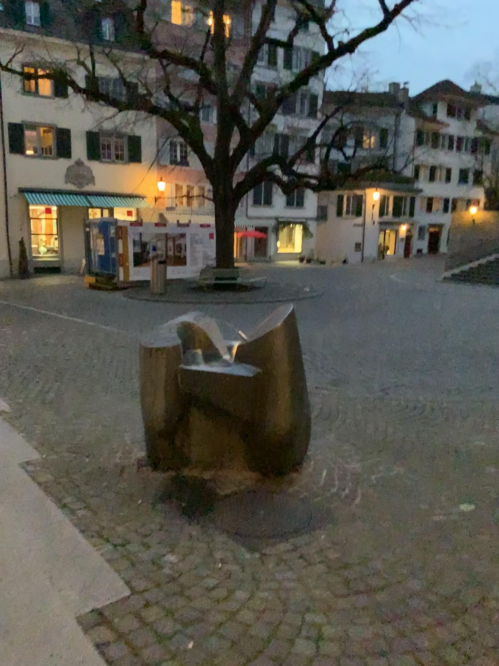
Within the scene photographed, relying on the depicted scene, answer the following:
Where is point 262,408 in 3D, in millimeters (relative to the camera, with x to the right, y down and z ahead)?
(93, 550, 3668)

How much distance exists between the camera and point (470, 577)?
2611 mm

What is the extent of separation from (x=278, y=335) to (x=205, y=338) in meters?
0.71

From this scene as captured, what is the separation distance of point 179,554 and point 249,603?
1.73ft

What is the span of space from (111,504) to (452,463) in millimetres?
2556

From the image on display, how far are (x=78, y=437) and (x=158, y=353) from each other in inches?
46.8

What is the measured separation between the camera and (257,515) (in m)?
3.27

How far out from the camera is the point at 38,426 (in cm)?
452

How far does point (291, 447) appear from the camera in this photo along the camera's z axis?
3.71 m

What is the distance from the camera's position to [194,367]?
12.2 ft

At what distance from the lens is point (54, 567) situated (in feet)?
7.99

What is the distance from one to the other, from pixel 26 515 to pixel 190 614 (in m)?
1.18

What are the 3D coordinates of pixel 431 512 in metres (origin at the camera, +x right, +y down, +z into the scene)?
(1.11, 1.14, 3.36)

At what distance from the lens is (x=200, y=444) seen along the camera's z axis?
385 centimetres

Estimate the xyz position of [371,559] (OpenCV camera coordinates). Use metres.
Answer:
(0.61, 1.16, 2.74)

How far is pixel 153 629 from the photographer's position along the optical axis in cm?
209

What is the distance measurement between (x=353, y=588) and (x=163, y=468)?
177 cm

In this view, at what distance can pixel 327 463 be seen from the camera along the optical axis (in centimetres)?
419
